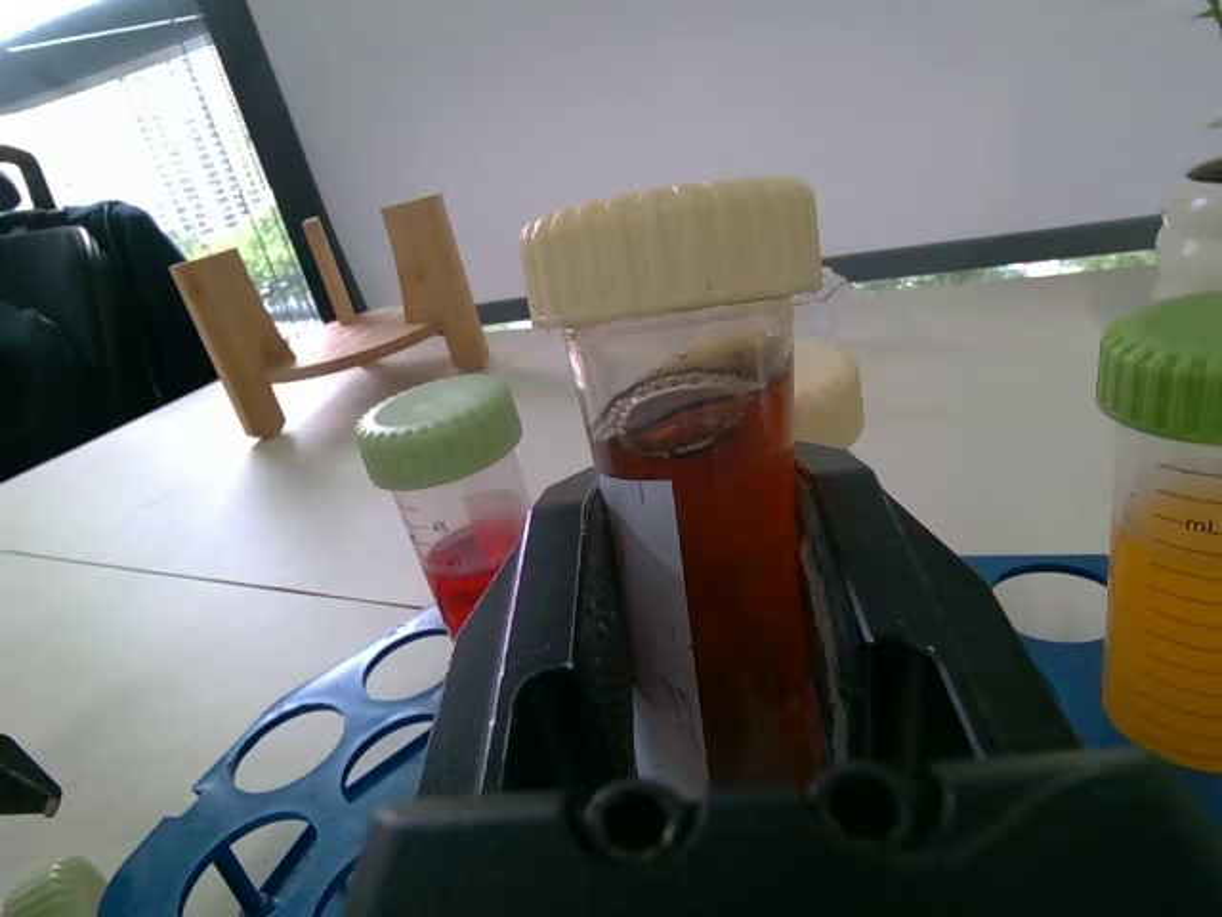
Counting pixel rows from the top of the image, which of the pale green ribbed cap @ [83, 883] or the cream cap @ [680, 247] has the lower row index?
the cream cap
If the image were spun a whole turn in its own plane, would the cream cap @ [680, 247] lie to the left or right of the pale green ribbed cap @ [83, 883]?
right
Seen from the camera, which direction should I sweep my arm to get from the cream cap @ [680, 247] over to the pale green ribbed cap @ [83, 883]: left or right?
left
